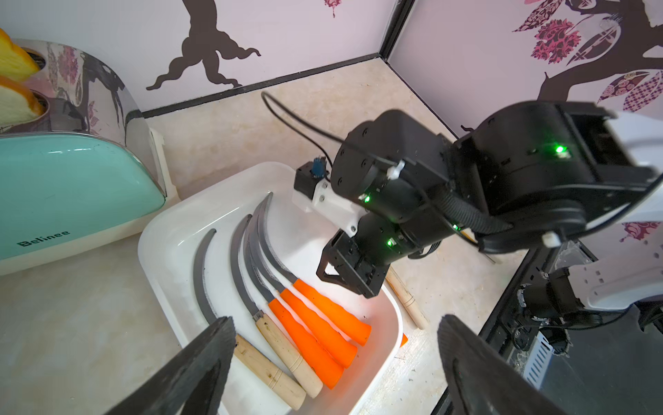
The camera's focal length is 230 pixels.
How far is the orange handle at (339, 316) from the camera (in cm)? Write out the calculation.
Real span ≈ 14.4 cm
Edge pixels: (293, 284), (368, 337)
Span in the image = sqrt((368 - 293)^2 + (337 - 284)^2) = 92 px
Distance = focal length * real span / span in the image = 230 * 14.4 / 92 = 36.0 cm
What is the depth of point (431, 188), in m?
0.15
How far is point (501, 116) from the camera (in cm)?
16.7
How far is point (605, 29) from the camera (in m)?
0.47
